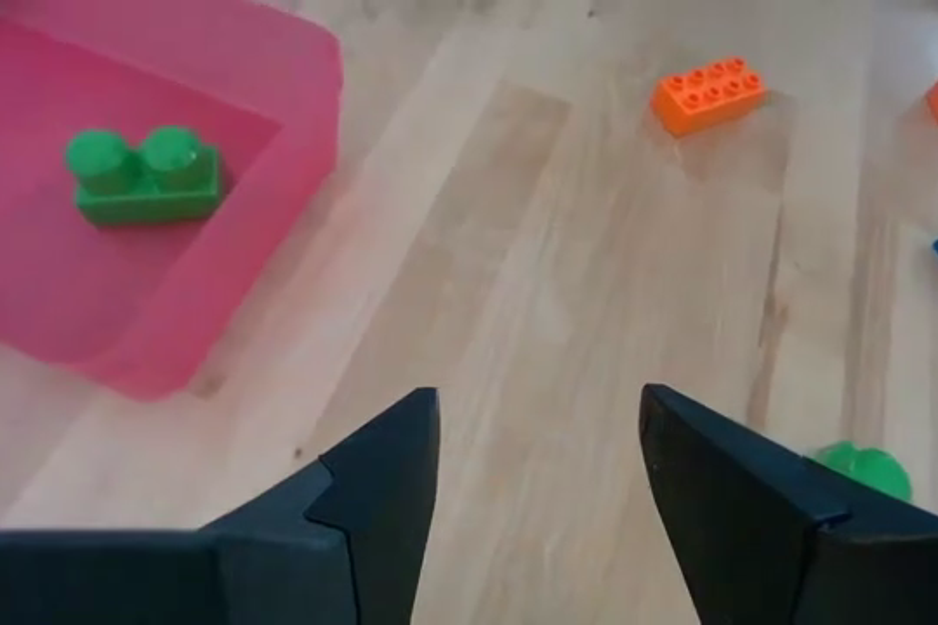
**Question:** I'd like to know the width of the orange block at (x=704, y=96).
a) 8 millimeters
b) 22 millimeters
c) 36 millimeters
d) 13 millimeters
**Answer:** c

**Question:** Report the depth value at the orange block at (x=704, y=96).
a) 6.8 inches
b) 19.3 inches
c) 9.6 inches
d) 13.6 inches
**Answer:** d

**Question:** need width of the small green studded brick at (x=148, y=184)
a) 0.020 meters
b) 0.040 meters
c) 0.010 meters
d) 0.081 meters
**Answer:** b

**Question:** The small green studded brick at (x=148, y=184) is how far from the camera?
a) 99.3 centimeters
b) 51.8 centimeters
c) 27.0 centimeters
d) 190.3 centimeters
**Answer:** c

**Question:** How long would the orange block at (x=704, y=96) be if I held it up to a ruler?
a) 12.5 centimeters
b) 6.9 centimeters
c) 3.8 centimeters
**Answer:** b

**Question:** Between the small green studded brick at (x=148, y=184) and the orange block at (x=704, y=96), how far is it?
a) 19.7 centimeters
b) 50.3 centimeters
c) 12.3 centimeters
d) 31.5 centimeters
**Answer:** d

